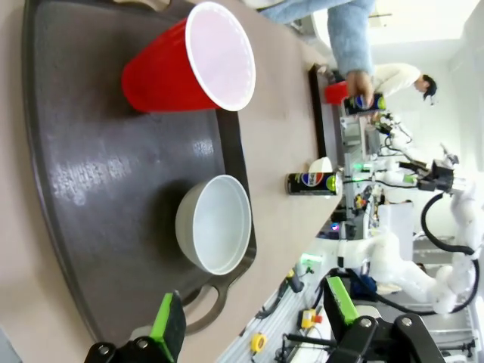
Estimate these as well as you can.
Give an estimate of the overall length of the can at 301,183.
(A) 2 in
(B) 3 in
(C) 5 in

(C) 5 in

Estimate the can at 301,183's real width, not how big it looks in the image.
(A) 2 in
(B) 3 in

(A) 2 in

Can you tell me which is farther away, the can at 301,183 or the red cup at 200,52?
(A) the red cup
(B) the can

(B) the can

